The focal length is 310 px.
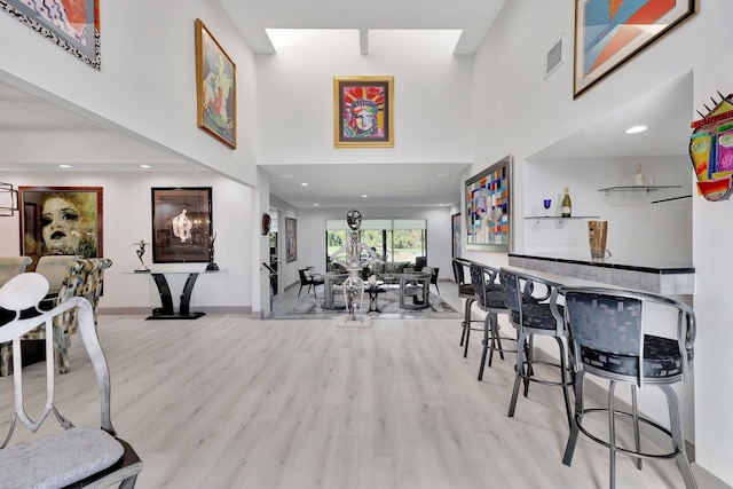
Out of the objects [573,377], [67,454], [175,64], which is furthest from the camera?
[175,64]

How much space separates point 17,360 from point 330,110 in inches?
183

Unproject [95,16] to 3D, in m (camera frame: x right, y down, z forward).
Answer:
(-1.75, -1.47, 2.03)

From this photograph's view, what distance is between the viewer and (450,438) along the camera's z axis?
208 centimetres

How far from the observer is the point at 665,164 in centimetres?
310

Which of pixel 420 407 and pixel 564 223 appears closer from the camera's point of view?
pixel 420 407

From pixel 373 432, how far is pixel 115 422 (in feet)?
6.21

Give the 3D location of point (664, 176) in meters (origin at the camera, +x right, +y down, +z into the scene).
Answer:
(2.94, -0.67, 3.09)

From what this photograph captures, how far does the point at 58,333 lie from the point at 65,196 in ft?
12.2

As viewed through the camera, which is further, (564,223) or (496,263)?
(496,263)

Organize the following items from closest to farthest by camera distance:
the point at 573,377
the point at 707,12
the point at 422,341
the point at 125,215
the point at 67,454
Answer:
the point at 67,454, the point at 707,12, the point at 573,377, the point at 422,341, the point at 125,215

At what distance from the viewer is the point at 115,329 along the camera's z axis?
4.79 m

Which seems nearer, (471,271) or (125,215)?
(471,271)

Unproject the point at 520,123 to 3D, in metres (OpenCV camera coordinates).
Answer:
(1.68, -1.33, 3.43)

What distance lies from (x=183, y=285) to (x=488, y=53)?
621 centimetres

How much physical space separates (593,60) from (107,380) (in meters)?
3.51

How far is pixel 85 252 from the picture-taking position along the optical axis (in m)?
5.56

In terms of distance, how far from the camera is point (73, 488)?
1009mm

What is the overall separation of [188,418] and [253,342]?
180 cm

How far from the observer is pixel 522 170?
11.1 feet

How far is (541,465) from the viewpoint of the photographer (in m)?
1.83

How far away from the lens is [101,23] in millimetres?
2094

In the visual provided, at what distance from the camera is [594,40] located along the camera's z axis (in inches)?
89.8
